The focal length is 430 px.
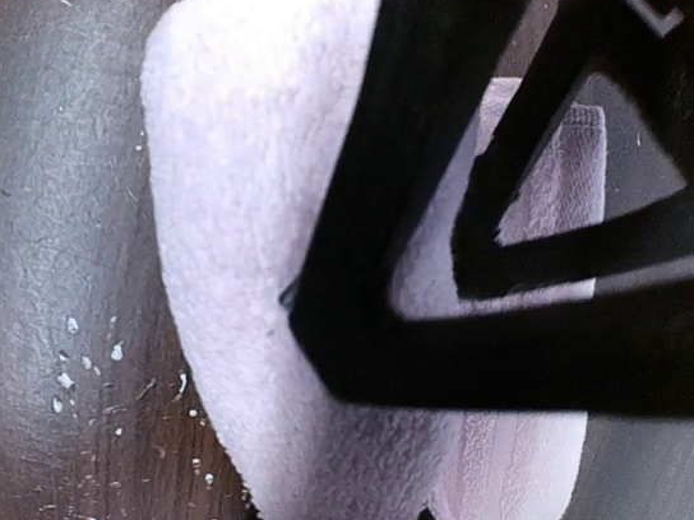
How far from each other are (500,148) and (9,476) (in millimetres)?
157

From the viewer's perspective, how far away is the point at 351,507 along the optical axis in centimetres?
6.0

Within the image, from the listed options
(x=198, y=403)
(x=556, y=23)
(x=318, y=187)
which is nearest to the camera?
(x=318, y=187)

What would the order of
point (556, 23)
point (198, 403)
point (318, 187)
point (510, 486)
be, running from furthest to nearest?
1. point (510, 486)
2. point (198, 403)
3. point (556, 23)
4. point (318, 187)

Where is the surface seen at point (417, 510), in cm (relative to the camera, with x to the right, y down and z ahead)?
(1.3, 4.4, 6.6)

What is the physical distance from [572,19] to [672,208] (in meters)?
0.045

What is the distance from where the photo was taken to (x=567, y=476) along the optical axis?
5.52 inches

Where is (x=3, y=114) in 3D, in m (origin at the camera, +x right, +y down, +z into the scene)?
(-0.087, -0.038, 0.081)

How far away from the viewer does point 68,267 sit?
0.296 ft

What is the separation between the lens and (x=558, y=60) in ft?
0.259

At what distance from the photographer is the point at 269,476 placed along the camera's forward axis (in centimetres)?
6.1

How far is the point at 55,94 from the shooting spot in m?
0.085

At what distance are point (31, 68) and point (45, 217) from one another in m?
0.040

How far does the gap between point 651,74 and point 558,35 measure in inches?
0.87

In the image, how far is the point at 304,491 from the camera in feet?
0.196

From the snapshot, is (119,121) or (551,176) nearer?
(119,121)

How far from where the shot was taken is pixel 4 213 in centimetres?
8.4

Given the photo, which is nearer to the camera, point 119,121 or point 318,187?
point 318,187

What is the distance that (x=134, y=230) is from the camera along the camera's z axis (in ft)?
0.311

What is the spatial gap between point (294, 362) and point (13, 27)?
113 mm

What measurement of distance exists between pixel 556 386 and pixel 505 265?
6.0 cm

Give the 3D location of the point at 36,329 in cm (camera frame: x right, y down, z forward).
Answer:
(-7.8, 1.7, 8.8)
